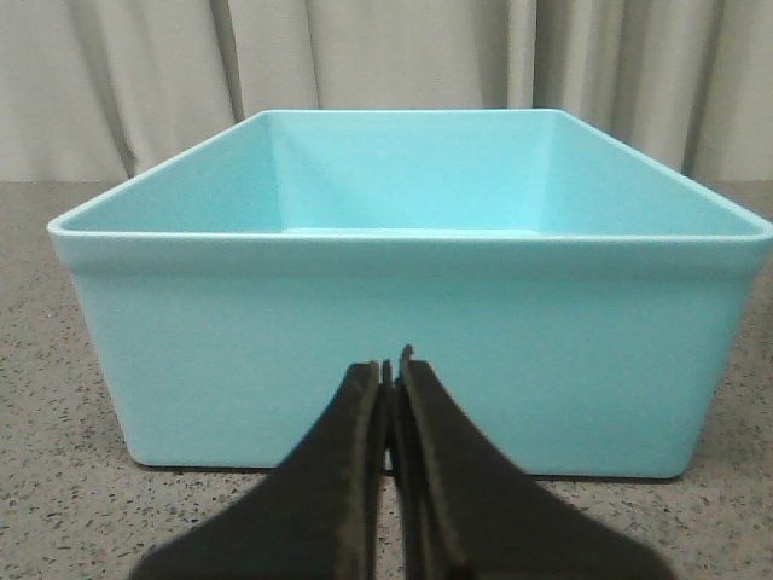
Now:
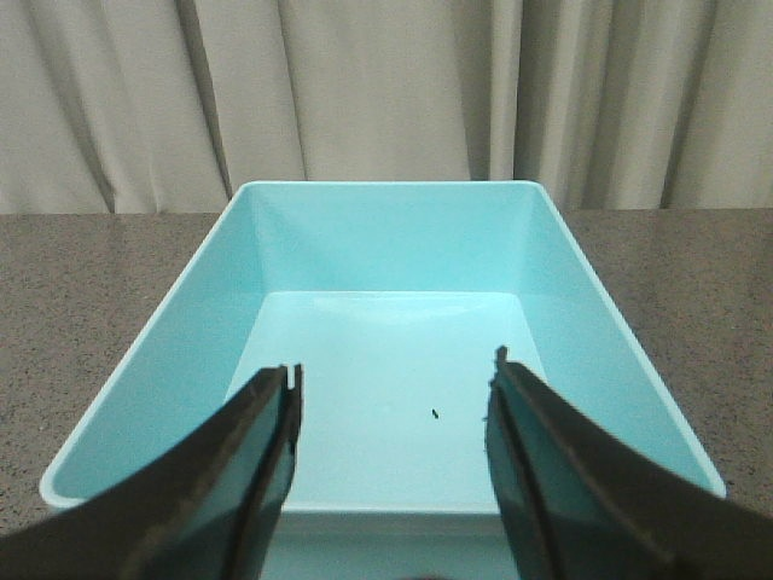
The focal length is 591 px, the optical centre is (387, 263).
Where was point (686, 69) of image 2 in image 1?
[703, 35]
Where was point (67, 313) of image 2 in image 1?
hidden
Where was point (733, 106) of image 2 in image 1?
[752, 72]
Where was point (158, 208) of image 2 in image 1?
hidden
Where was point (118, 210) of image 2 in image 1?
hidden
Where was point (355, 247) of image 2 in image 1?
[371, 179]
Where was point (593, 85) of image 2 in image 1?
[610, 53]
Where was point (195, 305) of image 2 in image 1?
[207, 182]
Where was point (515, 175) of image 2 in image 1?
hidden
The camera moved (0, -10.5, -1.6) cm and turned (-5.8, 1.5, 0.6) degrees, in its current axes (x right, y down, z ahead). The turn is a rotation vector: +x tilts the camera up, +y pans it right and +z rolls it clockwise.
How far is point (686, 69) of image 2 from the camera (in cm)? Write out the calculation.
In image 1: (703, 35)
Lens distortion: small
Corrected for the turn = (703, 35) rotated by (5.8, -1.5, -0.6) degrees = (695, -36)
Shift in y = -36 − 69 = -105 px
Pixels from centre = -36 − 263 = -299 px
Depth = (focal length × move down − pixels from centre × move ahead) / shift = (591 × (-10.5) − (-299) × (-1.6)) / (-105) = (-6205.5 − 478.4) / (-105) = -6683.9 / (-105) = 63.7 cm
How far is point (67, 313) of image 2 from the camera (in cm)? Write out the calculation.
In image 1: hidden, so can't triangulate
Estimated depth ≈ 50.2 cm
